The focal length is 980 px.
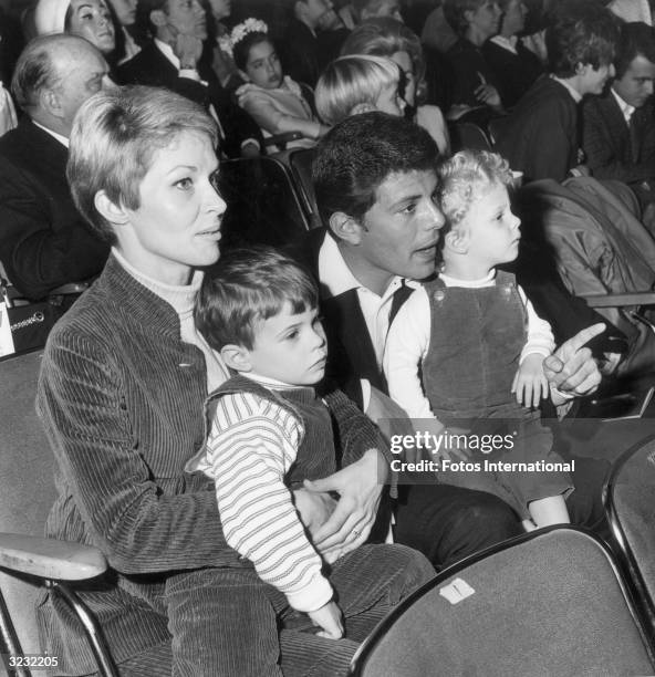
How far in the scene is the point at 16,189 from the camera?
2.03 meters

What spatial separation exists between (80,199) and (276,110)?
7.11ft

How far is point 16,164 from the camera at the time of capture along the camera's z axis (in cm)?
205

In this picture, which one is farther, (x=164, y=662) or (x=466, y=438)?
(x=466, y=438)

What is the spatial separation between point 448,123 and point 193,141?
200 centimetres

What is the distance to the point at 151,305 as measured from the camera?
1.31 meters

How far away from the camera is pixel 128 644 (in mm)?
1277

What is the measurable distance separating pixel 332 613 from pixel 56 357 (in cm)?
47

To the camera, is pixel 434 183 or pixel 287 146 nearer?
pixel 434 183

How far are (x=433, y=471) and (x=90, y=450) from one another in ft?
2.12

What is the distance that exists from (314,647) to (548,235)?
1543 millimetres

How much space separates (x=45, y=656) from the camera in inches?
52.2

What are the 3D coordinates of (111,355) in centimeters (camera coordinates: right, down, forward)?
(-28, 2, 125)

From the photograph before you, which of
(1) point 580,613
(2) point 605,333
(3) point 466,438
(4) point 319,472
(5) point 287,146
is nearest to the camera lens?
(1) point 580,613

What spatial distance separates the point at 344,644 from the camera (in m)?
1.19

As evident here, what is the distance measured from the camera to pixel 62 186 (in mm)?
2064

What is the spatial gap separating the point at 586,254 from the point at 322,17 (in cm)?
155

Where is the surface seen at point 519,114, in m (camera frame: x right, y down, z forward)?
(0.59, -0.69, 2.99)

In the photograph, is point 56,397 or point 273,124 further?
point 273,124

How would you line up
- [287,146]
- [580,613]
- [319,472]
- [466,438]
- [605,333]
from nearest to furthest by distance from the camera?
[580,613] → [319,472] → [466,438] → [605,333] → [287,146]

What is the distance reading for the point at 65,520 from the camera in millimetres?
1329

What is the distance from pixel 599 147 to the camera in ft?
10.8

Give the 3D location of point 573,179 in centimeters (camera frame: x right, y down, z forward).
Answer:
(69, -45, 274)
